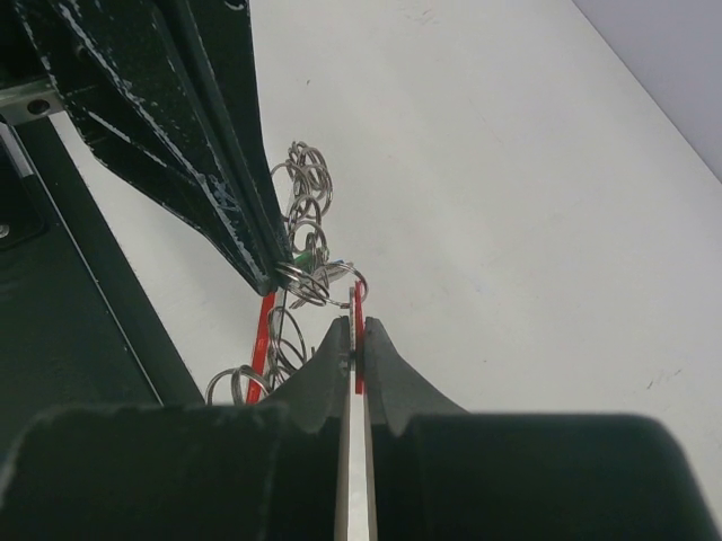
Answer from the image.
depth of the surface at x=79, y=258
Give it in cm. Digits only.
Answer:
42.1
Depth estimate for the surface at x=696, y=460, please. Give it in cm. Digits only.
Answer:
48.3
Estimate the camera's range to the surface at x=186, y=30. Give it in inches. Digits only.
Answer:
3.9
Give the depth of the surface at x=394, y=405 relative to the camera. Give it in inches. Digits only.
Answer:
3.1
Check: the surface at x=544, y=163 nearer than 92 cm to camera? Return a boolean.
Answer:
True
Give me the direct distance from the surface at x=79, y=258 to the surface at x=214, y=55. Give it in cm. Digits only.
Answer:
39.6
